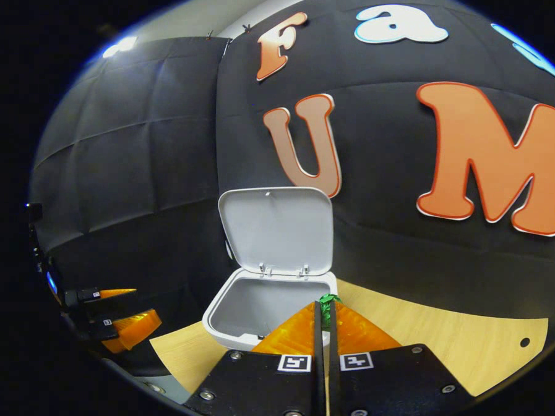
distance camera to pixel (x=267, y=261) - 395 millimetres
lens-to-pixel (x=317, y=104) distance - 436 millimetres
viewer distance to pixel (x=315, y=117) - 455 millimetres
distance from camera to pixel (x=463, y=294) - 303 millimetres
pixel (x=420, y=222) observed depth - 358 millimetres
